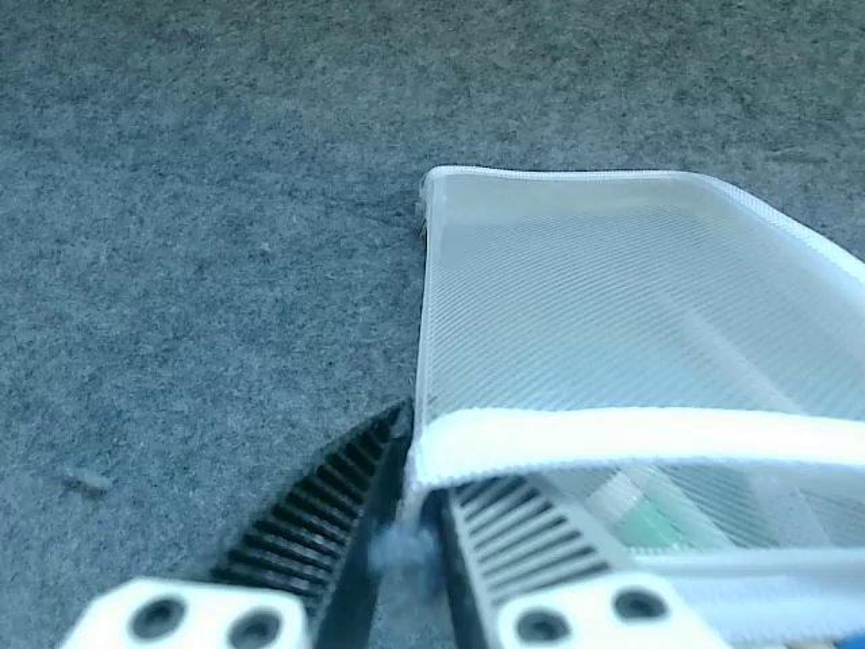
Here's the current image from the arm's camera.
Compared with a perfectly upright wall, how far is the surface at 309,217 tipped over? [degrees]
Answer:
90°
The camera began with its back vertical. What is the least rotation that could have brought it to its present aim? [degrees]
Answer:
70°
